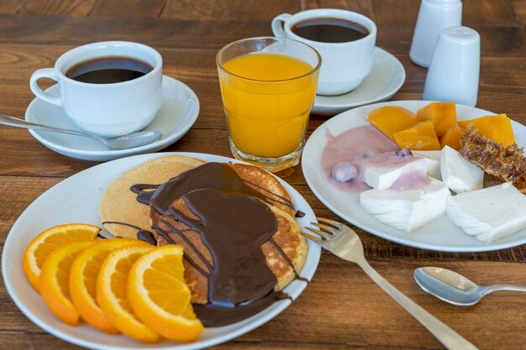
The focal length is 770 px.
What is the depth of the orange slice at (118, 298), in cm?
47.8
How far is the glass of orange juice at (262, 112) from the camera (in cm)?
64.6
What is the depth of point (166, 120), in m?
0.683
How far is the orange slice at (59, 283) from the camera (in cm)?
49.1
